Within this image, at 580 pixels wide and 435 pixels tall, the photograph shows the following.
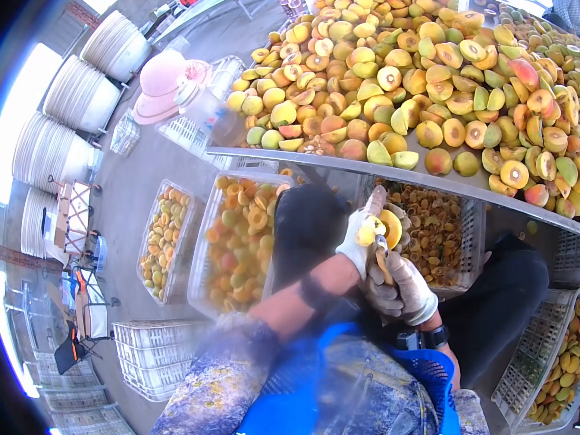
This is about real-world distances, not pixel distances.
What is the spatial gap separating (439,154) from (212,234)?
745mm

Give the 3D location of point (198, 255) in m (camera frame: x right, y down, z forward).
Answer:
(-0.342, 0.135, 0.797)

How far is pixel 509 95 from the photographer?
0.782ft

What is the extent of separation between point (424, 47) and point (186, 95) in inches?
21.48

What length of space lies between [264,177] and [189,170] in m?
0.90

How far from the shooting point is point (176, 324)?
69.7 cm

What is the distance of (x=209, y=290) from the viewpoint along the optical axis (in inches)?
30.76

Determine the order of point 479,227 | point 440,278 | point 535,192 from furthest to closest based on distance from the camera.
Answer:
point 440,278, point 479,227, point 535,192

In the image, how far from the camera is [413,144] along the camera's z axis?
17.37 inches

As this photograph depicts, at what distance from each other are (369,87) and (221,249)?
68.0 centimetres

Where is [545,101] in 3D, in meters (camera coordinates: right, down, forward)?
(0.437, -0.226, 0.167)

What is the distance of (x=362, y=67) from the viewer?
1.416 ft

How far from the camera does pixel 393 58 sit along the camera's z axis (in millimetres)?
397

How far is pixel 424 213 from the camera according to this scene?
2.087ft

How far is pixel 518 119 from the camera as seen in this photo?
0.780 feet

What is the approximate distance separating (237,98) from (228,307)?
2.080ft

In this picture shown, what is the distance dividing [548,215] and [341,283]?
419 mm

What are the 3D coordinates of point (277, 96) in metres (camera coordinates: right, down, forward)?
(-0.046, -0.318, 0.548)

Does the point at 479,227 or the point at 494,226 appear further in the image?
the point at 494,226

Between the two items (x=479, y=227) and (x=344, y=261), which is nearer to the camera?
(x=344, y=261)

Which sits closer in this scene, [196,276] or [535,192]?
[535,192]

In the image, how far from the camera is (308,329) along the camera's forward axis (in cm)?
32.2

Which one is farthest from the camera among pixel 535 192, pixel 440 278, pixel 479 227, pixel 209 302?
pixel 209 302
